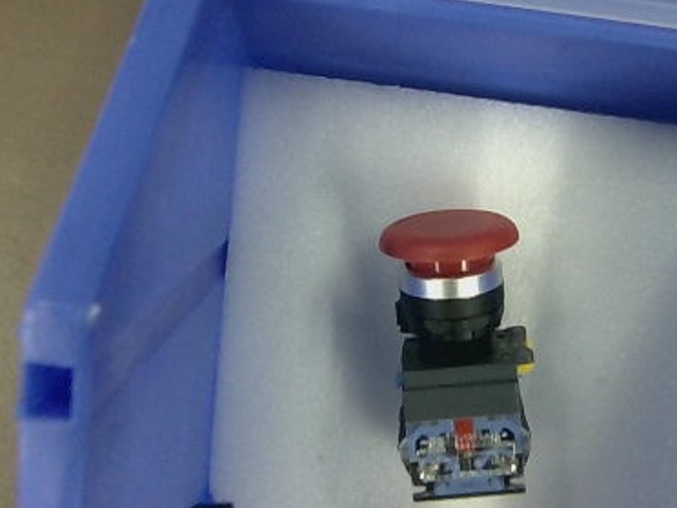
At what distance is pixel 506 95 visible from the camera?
0.24 m

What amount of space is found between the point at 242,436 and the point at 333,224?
73 mm

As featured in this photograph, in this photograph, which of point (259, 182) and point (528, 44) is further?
point (259, 182)

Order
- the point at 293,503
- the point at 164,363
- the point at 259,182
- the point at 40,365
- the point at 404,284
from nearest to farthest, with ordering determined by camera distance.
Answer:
the point at 40,365 < the point at 164,363 < the point at 404,284 < the point at 259,182 < the point at 293,503

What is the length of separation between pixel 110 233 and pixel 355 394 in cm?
12.5

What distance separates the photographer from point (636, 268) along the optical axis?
25.2cm

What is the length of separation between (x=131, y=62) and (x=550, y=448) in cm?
17.2

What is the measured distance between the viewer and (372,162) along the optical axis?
25.1 cm

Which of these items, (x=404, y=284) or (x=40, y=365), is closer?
(x=40, y=365)

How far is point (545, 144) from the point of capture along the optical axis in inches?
9.72

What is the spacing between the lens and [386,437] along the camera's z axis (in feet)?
0.88

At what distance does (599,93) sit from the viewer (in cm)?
23.3

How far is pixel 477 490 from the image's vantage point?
0.24 meters

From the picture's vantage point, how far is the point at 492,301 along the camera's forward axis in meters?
0.23

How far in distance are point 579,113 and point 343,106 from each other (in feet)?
0.23

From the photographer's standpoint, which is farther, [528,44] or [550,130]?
[550,130]

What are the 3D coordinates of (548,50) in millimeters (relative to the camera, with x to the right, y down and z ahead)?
(54, -53, 213)

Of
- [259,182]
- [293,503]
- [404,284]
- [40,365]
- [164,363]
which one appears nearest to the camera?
[40,365]

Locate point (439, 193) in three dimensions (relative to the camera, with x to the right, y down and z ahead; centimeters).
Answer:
(3.0, -1.8, 25.2)

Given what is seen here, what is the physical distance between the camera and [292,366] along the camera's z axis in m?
0.27

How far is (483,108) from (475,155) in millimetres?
14

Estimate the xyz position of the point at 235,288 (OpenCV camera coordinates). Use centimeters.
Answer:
(-3.1, 1.0, 26.2)

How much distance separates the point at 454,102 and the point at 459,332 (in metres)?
0.07
